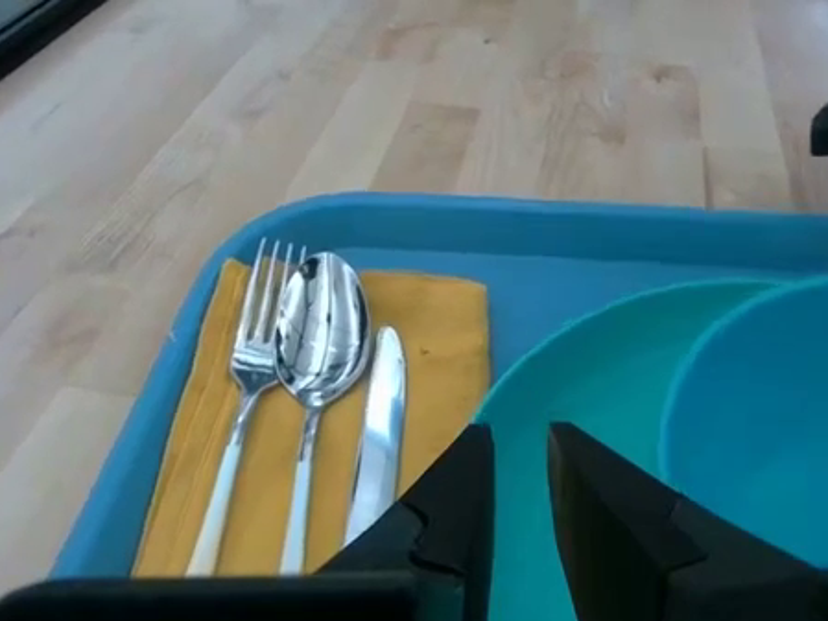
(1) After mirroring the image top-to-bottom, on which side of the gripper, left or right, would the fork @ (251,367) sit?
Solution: Left
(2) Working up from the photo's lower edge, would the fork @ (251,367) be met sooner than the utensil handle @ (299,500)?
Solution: No
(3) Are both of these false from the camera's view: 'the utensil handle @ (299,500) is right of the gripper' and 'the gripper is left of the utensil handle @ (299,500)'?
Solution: Yes
